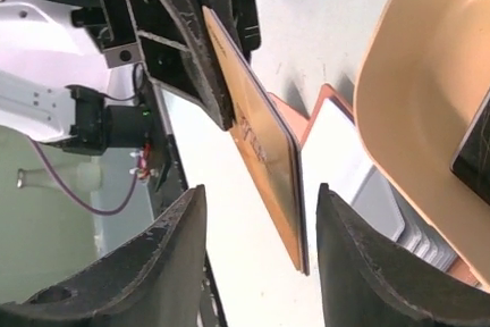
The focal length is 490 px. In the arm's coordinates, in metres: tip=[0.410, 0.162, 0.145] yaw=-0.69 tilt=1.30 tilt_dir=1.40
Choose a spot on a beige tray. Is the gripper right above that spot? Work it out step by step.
Beige tray: pixel (461, 5)
Spot straight below the gripper: (278, 197)
Error right in the image: about -0.022 m (measured in the arm's xy plane; from this camera angle, the point appears right of the landing spot)
Error up in the image: about 0.092 m
Image right, in the arm's axes = (cos(yaw), sin(yaw)) = (cos(-0.69), sin(-0.69)) = (0.771, -0.637)
Image up, in the arm's axes = (-sin(yaw), cos(yaw)) = (0.637, 0.771)
Move = error right * image right + error up * image up = -0.022 * (0.771, -0.637) + 0.092 * (0.637, 0.771) = (0.042, 0.085) m
Target = tip + move = (0.410, 0.162) + (0.042, 0.085) = (0.452, 0.247) m
Distance to move = sqrt(0.042^2 + 0.085^2) = 0.095 m
Lined up (within 0.02 m)? 0.095 >= 0.02, so no
